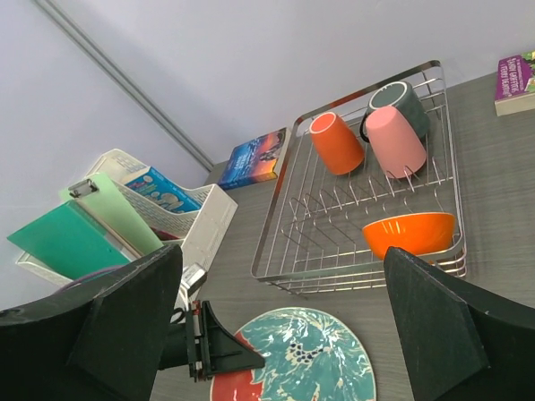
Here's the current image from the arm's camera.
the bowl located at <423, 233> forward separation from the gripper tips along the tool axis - 16.4 centimetres
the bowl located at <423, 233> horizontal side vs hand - right
